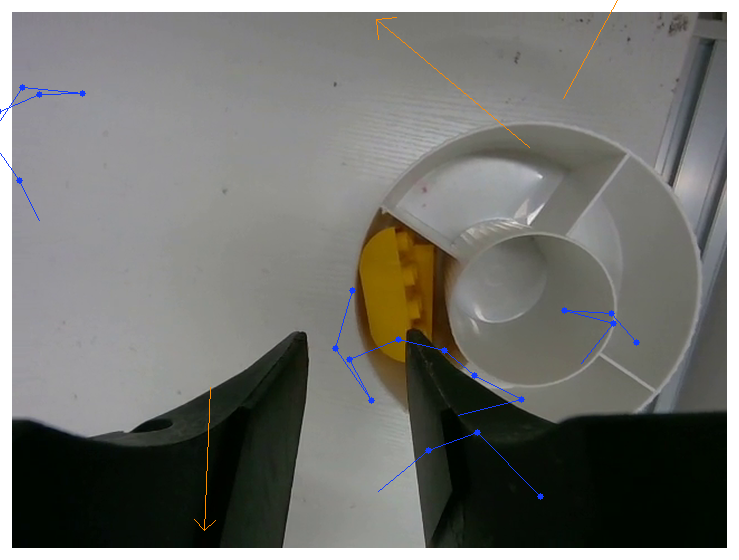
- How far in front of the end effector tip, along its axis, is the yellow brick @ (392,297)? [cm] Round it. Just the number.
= 4
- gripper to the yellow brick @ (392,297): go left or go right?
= right
